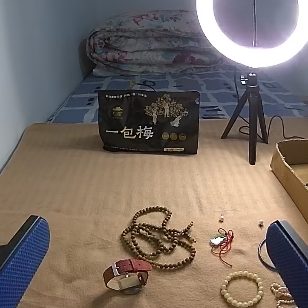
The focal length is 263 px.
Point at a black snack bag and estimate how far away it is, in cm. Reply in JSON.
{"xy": [150, 124], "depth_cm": 60.6}
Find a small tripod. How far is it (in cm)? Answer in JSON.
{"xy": [255, 119], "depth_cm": 57.5}
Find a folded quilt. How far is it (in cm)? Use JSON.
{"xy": [150, 43], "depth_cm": 124.1}
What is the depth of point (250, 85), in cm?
56.2
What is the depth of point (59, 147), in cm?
65.0
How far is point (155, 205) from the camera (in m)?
0.467
